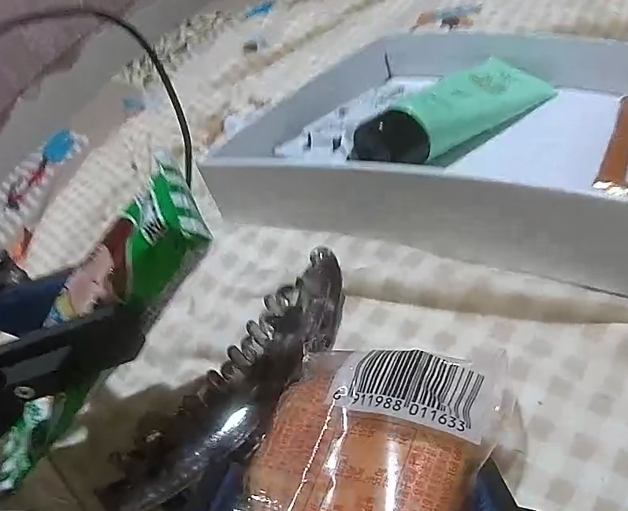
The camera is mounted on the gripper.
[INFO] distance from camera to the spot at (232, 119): 46 cm.
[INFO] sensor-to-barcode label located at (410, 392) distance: 11 cm.
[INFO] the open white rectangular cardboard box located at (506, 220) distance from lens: 15 cm.
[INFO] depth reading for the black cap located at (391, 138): 22 cm.
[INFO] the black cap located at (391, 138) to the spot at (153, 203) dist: 13 cm.
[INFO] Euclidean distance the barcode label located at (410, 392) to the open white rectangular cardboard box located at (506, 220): 7 cm.
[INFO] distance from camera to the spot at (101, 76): 142 cm.
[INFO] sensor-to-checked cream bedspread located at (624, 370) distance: 12 cm.
